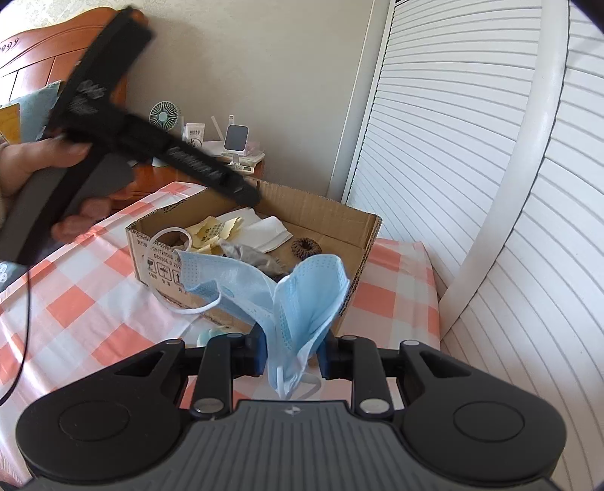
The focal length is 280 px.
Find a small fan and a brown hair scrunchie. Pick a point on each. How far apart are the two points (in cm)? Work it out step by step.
Small fan: pixel (165, 113), depth ≈ 72.7 cm
Brown hair scrunchie: pixel (305, 248), depth ≈ 39.8 cm
Gap across the image ≈ 60.3 cm
Depth gap = 72.7 - 39.8 = 32.9 cm
Total distance = √(gap across the image² + depth gap²) = √(60.3² + 32.9²) = 68.7 cm
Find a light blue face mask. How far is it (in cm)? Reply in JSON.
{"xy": [287, 291], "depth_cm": 13.8}
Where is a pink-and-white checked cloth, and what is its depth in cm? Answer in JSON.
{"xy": [76, 302], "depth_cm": 27.0}
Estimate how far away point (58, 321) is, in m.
0.239
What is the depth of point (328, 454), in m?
0.046
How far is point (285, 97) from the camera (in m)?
0.893
